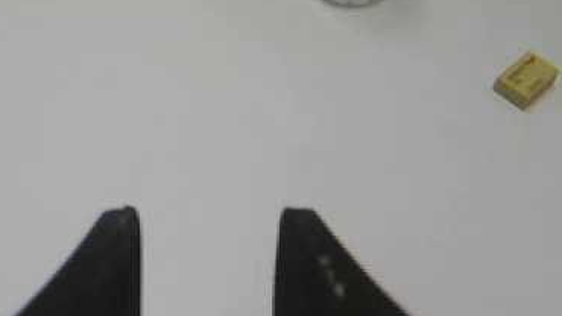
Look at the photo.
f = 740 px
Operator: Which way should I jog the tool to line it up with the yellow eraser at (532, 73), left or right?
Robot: right
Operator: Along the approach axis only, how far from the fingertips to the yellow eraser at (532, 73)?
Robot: 308 mm
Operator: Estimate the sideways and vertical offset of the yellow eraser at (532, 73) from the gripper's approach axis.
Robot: right: 194 mm, down: 87 mm
